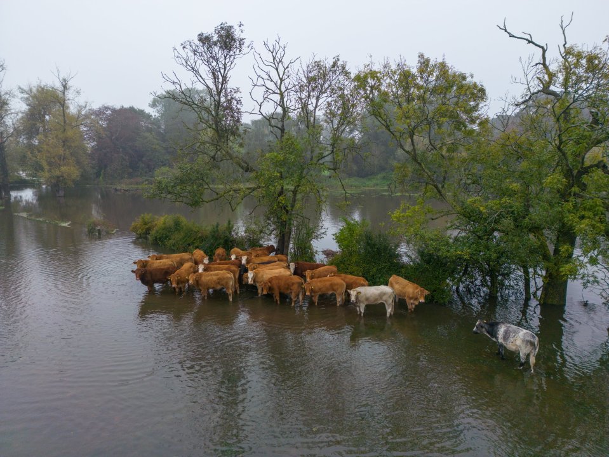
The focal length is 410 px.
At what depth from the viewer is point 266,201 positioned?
17.0 metres

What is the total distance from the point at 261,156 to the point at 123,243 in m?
10.1

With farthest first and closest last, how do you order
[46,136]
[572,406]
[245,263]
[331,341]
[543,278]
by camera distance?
[46,136], [245,263], [543,278], [331,341], [572,406]

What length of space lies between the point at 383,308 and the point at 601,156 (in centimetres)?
825

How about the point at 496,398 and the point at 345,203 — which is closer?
the point at 496,398

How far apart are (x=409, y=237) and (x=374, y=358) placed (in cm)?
545

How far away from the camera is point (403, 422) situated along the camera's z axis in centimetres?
712

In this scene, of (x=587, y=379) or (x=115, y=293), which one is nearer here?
(x=587, y=379)

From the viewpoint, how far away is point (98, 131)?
56.8 metres

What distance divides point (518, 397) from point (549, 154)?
7274 mm

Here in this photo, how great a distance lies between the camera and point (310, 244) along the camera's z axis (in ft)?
60.1

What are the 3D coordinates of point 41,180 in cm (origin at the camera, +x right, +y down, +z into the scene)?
(-3549, -651, 5481)

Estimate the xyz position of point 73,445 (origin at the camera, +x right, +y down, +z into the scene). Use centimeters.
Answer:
(-367, 343, 644)

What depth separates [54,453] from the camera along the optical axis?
627cm

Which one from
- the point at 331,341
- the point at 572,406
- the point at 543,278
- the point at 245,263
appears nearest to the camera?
the point at 572,406

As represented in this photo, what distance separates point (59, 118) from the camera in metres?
43.2

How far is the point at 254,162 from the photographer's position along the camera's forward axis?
68.9 feet

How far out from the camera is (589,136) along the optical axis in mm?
11023

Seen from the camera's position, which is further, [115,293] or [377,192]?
[377,192]

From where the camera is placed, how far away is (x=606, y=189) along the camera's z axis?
11438mm

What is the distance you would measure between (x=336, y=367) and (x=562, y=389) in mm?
4626

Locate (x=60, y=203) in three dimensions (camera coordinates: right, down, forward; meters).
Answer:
(-23.70, -2.41, 39.47)

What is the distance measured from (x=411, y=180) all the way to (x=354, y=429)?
11.2 meters
